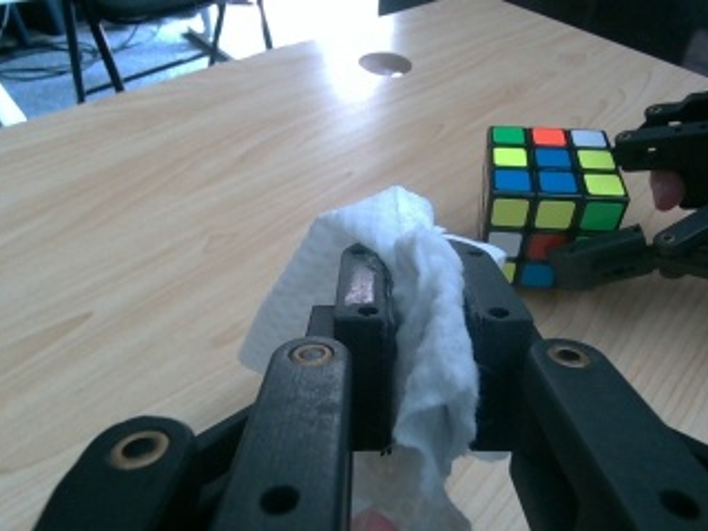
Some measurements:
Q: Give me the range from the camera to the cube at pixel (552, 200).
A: around 19.7 centimeters
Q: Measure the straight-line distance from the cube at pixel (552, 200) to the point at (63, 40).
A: around 208.0 centimeters
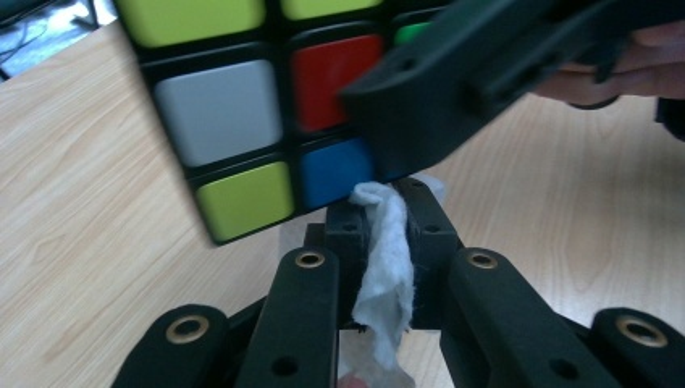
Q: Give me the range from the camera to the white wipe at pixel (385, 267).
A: around 8.7 centimeters
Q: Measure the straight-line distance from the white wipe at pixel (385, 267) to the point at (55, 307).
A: around 20.0 centimeters
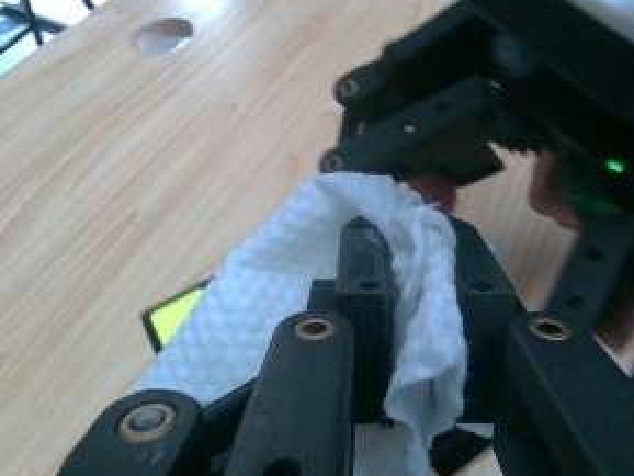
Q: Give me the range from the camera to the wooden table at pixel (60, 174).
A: around 30.4 centimeters
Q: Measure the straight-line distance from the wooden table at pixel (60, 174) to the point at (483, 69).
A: around 27.0 centimeters
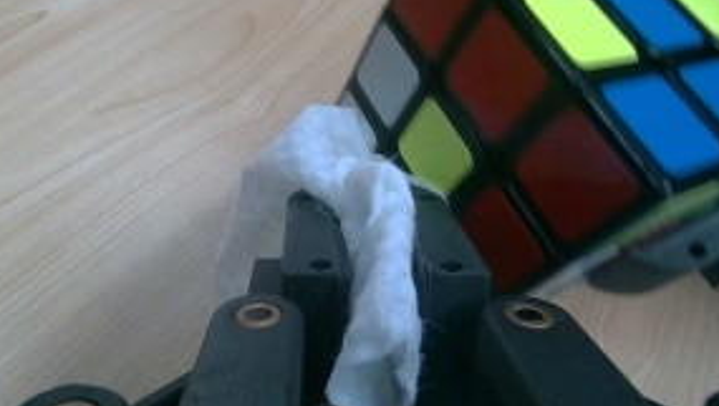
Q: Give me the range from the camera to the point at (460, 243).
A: around 9.2 centimeters
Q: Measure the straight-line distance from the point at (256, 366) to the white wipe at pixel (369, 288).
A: around 2.3 centimeters
